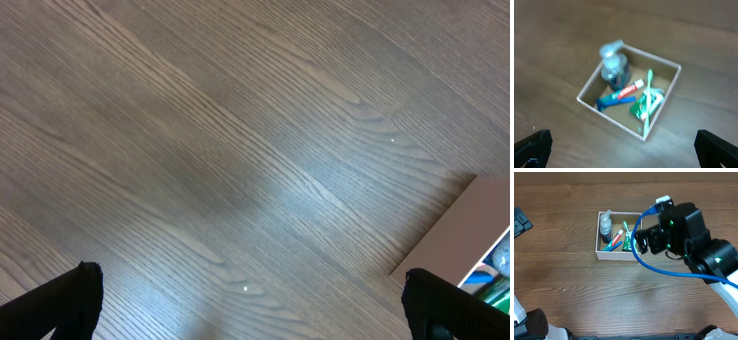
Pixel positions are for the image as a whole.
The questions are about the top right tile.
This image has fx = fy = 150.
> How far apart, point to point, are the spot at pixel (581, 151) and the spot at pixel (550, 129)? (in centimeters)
12.2
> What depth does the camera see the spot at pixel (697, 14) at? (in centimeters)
54.0
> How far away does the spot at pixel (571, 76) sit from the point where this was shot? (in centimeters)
52.3
